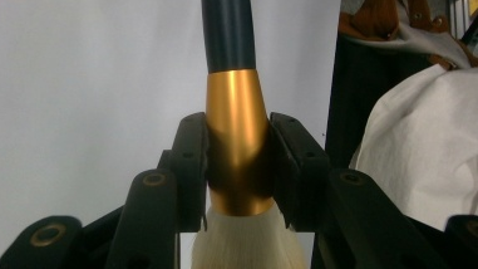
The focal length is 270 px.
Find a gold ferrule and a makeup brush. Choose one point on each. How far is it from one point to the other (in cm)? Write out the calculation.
Gold ferrule: pixel (240, 177), depth ~ 7.7 cm
Makeup brush: pixel (246, 240), depth ~ 7.7 cm
Gap across the image ~ 1.8 cm
Depth gap = 7.7 - 7.7 = 0.0 cm
Straight-line distance = sqrt(gap across the image**2 + depth gap**2) = sqrt(1.8**2 + 0.0**2) = 1.8 cm
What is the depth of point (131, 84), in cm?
20.8
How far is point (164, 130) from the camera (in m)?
0.202
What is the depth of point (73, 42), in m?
0.211
